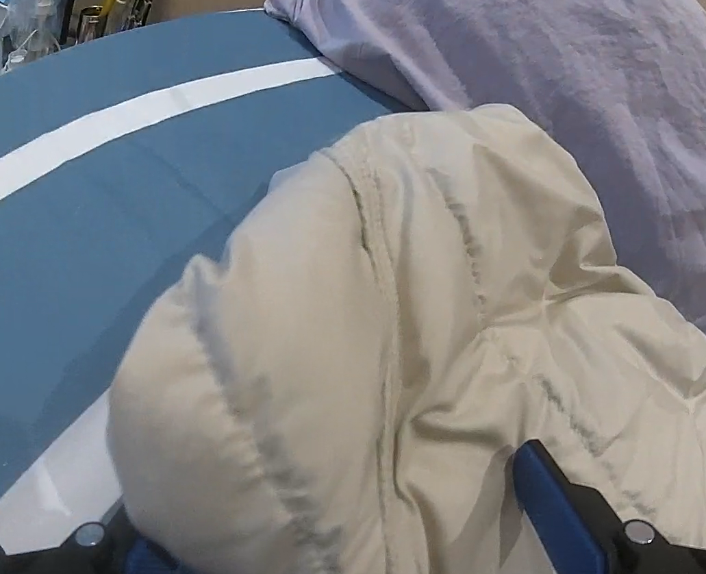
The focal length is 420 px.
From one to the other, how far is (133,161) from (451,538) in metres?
0.21

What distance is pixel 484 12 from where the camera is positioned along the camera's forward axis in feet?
0.96

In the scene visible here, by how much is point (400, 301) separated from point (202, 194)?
128mm

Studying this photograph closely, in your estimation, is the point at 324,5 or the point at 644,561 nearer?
the point at 644,561

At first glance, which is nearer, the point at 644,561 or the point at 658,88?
the point at 644,561

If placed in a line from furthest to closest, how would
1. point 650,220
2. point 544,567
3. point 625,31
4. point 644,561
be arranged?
point 650,220, point 625,31, point 544,567, point 644,561

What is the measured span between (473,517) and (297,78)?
1.035 feet

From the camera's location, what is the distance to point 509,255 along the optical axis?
5.38 inches

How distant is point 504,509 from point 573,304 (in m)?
0.09

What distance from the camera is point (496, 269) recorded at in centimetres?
13.3

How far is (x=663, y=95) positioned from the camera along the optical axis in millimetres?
273

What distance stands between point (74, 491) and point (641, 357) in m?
0.22

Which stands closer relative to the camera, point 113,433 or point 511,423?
point 113,433

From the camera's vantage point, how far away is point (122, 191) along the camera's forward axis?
169 mm

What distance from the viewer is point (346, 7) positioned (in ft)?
1.03

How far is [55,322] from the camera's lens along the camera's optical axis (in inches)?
4.85

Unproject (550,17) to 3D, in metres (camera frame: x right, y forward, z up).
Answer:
(0.164, 0.278, 0.238)

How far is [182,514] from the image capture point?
67 mm

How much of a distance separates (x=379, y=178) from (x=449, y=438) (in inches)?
2.98

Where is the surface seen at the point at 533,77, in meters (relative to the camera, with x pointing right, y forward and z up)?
(0.150, 0.305, 0.184)

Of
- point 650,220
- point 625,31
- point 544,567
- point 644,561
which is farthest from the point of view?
point 650,220

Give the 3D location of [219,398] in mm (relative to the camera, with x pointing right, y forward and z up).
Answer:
(-24, 71, -19)

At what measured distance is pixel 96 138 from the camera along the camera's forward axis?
17.8 centimetres
